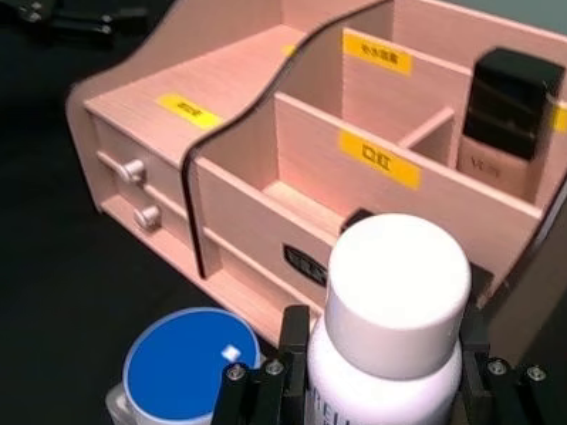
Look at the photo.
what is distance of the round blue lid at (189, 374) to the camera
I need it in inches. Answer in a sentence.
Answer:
In this image, the depth of the round blue lid at (189, 374) is roughly 8.8 in.
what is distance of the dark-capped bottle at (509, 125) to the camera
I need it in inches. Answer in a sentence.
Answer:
In this image, the depth of the dark-capped bottle at (509, 125) is roughly 10.2 in.
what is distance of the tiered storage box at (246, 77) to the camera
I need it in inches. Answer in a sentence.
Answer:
In this image, the depth of the tiered storage box at (246, 77) is roughly 14.8 in.
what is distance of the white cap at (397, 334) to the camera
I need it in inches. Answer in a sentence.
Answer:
In this image, the depth of the white cap at (397, 334) is roughly 4.8 in.
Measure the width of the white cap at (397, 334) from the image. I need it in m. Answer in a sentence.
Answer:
The breadth of the white cap at (397, 334) is about 0.032 m.
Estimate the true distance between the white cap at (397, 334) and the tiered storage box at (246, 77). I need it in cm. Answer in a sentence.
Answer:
The estimated distance from the tiered storage box at (246, 77) to the white cap at (397, 334) is 28.1 cm.
